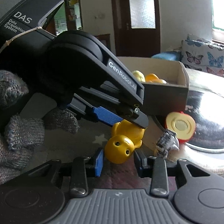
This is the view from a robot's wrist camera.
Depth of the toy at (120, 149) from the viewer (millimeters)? about 157 millimeters
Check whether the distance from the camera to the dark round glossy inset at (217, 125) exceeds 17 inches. no
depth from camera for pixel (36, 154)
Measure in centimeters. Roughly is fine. about 21 centimeters
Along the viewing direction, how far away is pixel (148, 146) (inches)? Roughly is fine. about 8 inches
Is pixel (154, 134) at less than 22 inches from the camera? yes
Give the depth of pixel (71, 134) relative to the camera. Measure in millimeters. about 248 millimeters
